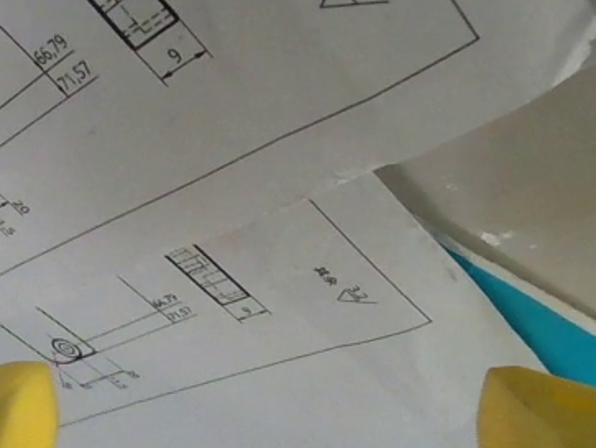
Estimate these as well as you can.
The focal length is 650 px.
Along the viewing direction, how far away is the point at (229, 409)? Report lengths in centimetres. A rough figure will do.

15 centimetres.

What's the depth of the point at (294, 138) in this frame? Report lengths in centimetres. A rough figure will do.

9 centimetres.

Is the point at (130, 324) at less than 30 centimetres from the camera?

Yes.

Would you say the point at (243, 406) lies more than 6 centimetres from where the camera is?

Yes.

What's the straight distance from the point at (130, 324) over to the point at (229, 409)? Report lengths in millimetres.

33 millimetres.

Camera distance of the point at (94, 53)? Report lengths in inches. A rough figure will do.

4 inches.

